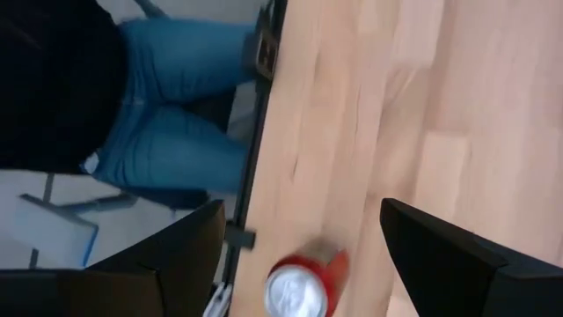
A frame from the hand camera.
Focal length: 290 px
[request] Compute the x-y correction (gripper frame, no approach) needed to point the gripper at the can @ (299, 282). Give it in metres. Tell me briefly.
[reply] It's 0.005 m right and 0.117 m down.
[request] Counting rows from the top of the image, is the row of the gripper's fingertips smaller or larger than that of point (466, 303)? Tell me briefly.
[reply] The row number is smaller for the gripper's fingertips.
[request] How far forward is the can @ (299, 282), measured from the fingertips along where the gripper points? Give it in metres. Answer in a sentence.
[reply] Ignoring sideways offset, the can @ (299, 282) is ahead of the fingertips along the gripper's axis by 0.084 m.
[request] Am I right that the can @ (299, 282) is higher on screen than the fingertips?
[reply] No.
